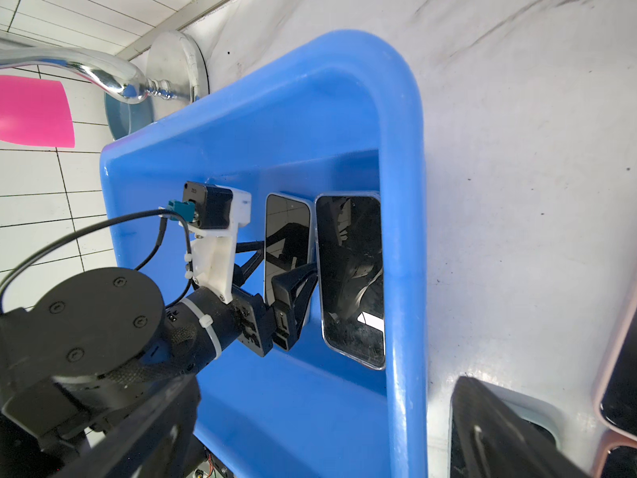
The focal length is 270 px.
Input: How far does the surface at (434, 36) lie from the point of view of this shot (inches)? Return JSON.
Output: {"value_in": 8}
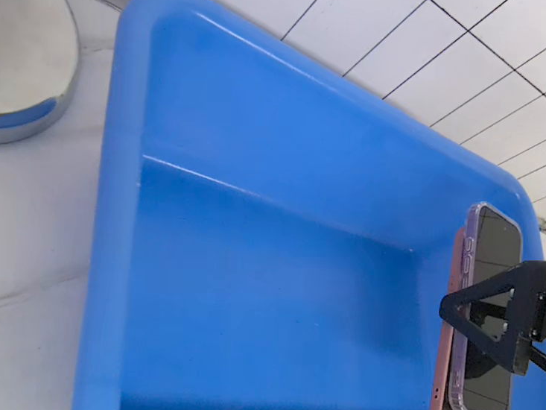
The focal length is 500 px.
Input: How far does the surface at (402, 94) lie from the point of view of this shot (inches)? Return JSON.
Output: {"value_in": 22}
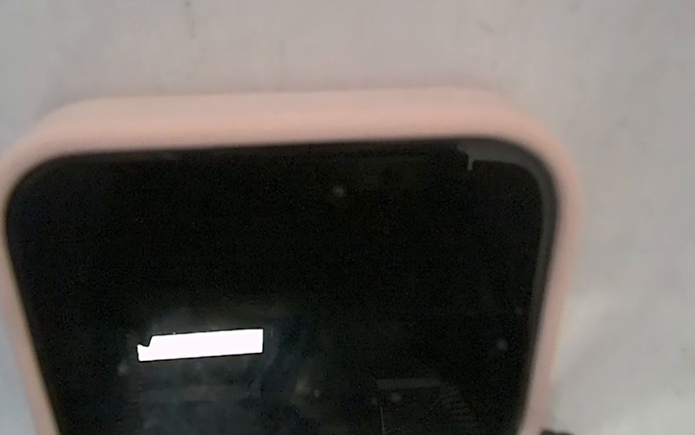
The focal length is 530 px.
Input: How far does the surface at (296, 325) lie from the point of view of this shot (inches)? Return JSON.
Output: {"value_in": 3}
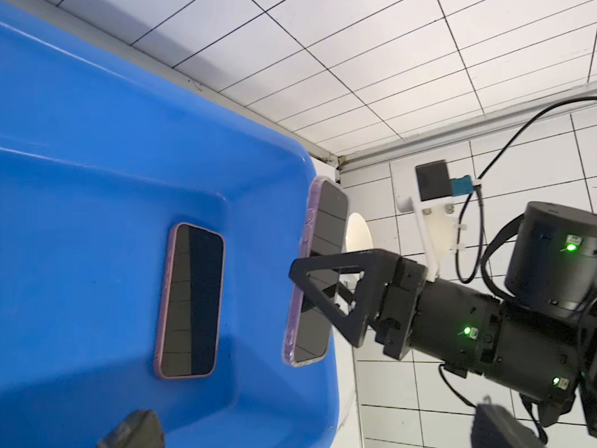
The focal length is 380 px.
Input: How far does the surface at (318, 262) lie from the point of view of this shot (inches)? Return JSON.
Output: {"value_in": 11}
